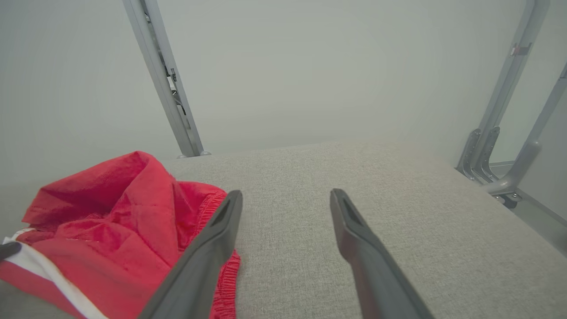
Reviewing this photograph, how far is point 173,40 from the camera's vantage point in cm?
56.7

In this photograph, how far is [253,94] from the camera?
0.653 metres

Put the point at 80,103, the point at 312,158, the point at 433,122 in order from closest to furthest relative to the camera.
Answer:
the point at 312,158
the point at 80,103
the point at 433,122

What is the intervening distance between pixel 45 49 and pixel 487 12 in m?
1.181

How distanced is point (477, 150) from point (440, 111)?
23.2cm

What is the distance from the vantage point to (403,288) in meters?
0.060

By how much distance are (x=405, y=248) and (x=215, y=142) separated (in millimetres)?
651

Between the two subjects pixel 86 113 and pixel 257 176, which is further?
pixel 86 113

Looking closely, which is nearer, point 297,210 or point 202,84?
point 297,210

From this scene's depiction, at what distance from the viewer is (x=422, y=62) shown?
0.614 m

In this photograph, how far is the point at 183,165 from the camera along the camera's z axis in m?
0.417

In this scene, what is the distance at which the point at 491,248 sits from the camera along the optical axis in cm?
22.1

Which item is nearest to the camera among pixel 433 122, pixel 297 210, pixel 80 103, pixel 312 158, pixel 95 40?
pixel 297 210

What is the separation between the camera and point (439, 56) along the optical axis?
1.990 ft

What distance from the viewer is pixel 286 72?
0.622 m

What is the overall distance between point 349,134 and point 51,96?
917 millimetres

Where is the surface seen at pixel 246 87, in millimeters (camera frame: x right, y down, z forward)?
(-107, -266, 641)

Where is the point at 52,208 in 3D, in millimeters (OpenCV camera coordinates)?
(-262, 36, 239)

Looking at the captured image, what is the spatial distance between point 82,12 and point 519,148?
1.358m

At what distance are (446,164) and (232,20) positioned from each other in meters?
0.584

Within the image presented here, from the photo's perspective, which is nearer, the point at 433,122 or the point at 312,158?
the point at 312,158

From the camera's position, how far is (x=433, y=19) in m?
0.555

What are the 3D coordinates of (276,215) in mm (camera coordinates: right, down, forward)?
(-8, 48, 276)
